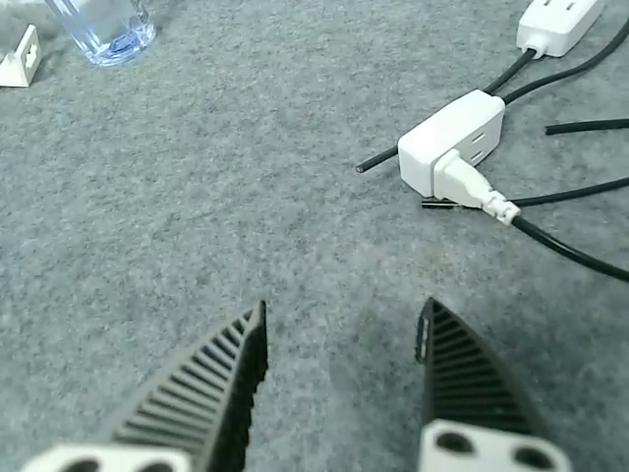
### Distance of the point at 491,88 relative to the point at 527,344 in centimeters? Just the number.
12.1

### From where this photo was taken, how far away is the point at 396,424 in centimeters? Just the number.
15.3

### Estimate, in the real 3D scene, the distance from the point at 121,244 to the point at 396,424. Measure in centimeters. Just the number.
15.1

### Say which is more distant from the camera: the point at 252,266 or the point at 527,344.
point at 252,266

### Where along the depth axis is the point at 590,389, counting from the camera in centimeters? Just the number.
14.6

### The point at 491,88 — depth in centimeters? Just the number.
21.0

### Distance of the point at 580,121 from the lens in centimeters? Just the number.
19.5

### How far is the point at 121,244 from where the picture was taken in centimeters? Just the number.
21.7

